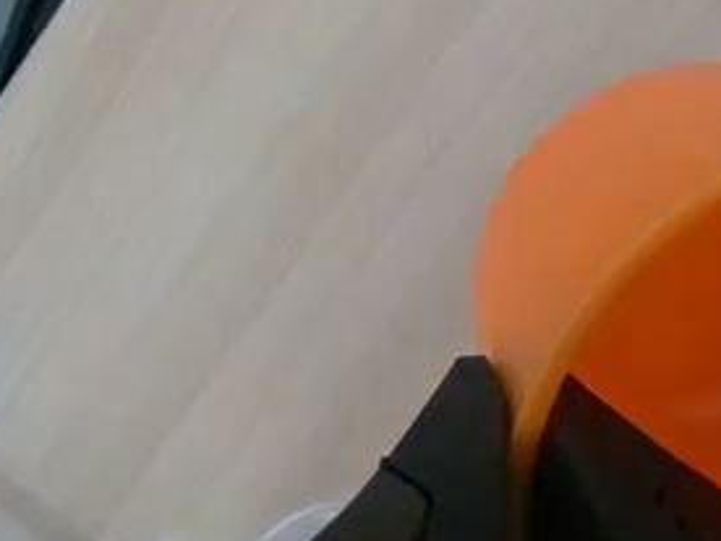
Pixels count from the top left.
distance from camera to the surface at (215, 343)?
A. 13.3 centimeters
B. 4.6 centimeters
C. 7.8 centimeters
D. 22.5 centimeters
D

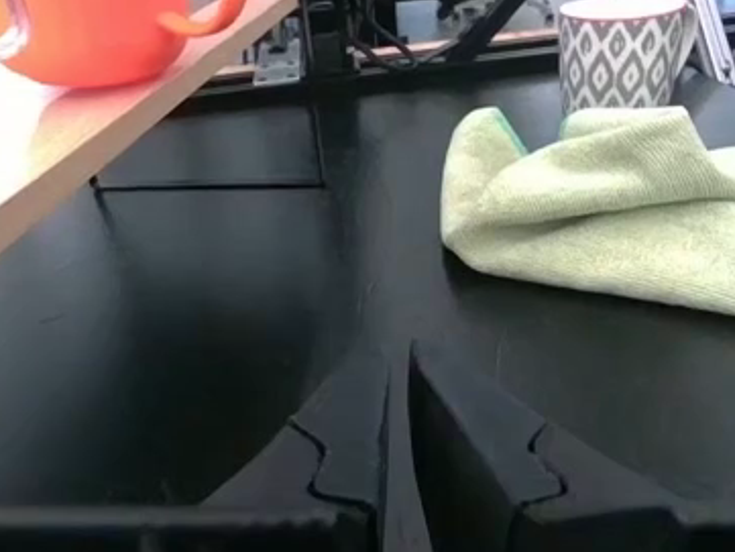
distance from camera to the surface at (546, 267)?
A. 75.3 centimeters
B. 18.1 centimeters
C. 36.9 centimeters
C

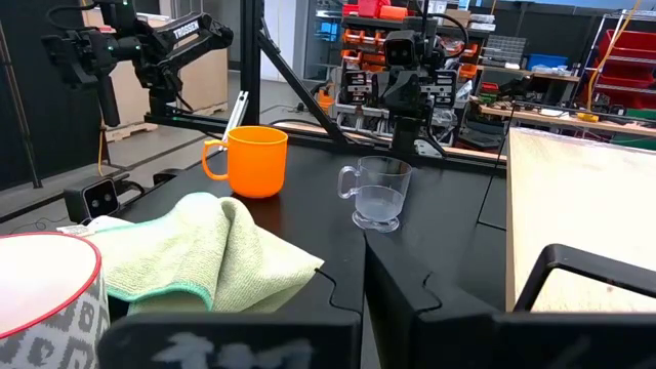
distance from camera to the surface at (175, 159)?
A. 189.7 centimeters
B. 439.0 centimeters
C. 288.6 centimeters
C

